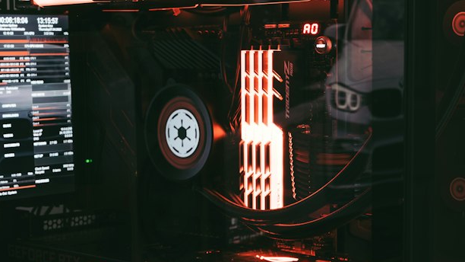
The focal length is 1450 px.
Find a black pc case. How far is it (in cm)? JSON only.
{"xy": [308, 171], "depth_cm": 93.1}
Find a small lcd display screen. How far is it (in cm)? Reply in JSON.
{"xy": [30, 104], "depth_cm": 109.4}
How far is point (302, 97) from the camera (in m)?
0.93
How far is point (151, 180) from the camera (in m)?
1.03
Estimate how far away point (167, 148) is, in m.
1.02
